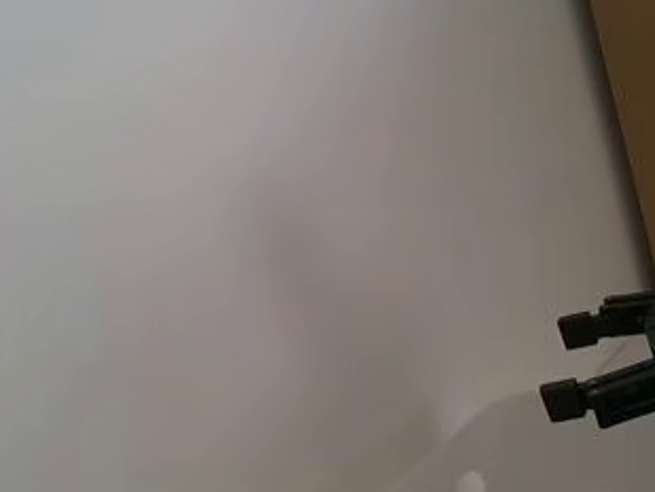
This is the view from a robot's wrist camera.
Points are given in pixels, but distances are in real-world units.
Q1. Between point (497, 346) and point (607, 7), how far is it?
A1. 34 cm.

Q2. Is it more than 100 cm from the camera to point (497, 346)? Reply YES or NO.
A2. NO.

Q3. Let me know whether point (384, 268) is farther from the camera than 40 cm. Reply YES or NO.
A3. YES.

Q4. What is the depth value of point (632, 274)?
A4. 89 cm.

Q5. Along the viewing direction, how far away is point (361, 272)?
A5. 62 cm.

